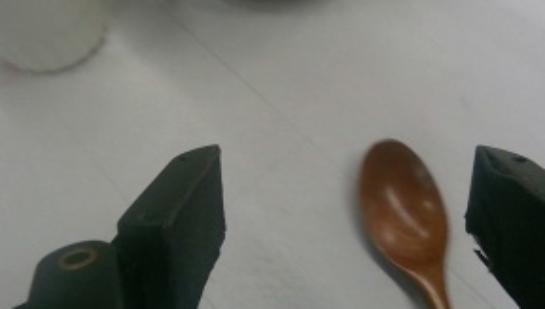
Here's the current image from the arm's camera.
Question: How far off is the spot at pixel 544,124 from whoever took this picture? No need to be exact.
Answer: 9 inches.

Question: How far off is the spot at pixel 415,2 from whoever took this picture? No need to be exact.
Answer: 11 inches.

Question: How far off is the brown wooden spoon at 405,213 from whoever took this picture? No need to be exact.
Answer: 8 inches.

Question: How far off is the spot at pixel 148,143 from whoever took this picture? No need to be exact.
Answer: 9 inches.

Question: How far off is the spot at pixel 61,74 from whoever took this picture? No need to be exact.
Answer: 10 inches.

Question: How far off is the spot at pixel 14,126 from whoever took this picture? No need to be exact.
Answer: 9 inches.

